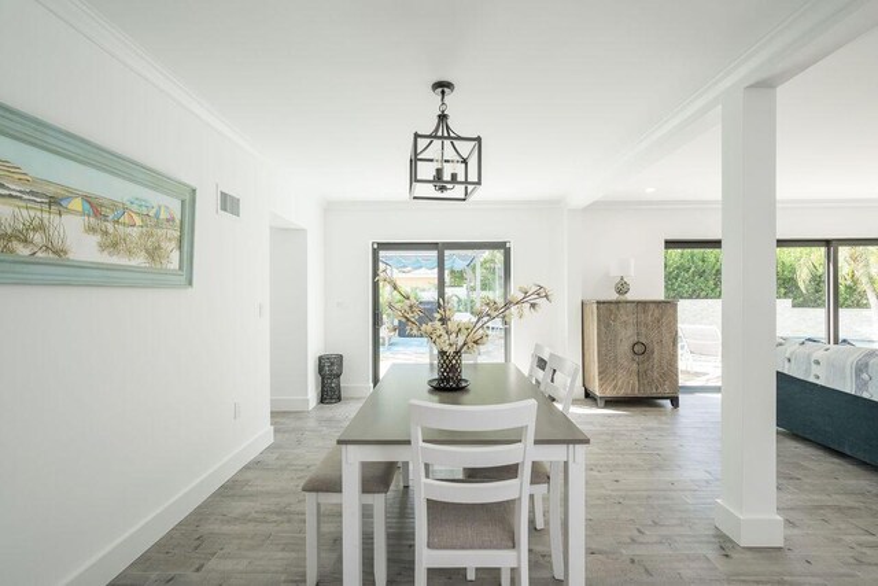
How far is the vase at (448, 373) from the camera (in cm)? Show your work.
Endpoints: (448, 351), (448, 392)
Actual span: about 22.7 cm
Apparent span = 392 - 351 = 41 px
Focal length: about 460 px
Distance = focal length * actual span / apparent span = 460 * 22.7 / 41 = 254.7 cm
